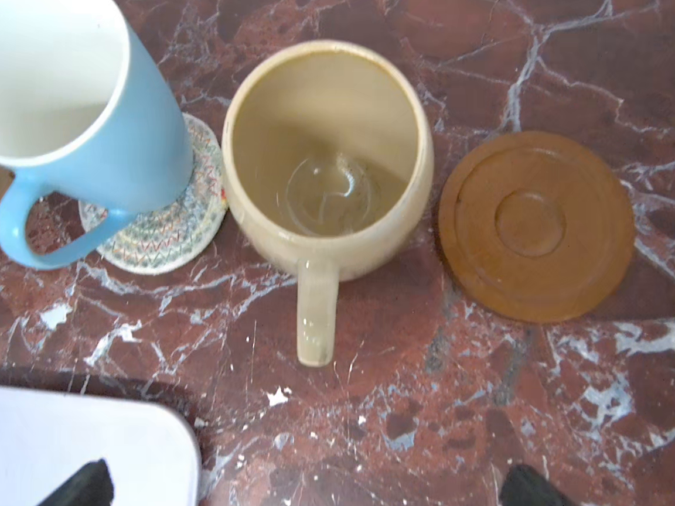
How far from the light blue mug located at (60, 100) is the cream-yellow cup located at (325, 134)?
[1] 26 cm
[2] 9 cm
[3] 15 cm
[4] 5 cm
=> 3
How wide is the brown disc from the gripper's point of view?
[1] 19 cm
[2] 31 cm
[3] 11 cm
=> 3
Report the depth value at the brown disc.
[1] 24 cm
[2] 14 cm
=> 1
